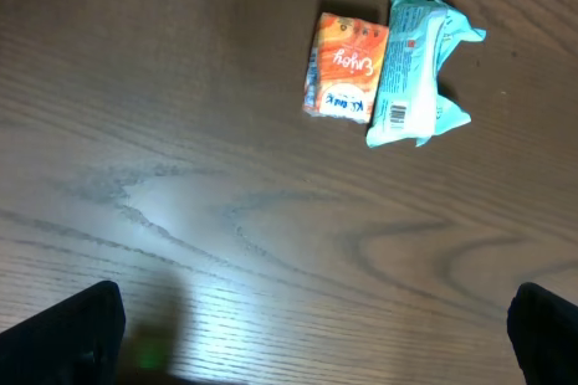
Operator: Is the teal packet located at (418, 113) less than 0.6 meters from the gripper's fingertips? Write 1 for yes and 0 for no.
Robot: 1
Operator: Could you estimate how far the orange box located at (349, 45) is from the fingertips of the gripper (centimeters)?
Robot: 23.7
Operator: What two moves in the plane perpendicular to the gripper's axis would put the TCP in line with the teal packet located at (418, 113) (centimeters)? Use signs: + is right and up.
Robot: (8.0, -3.2)
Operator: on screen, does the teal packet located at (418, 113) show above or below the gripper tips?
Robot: above
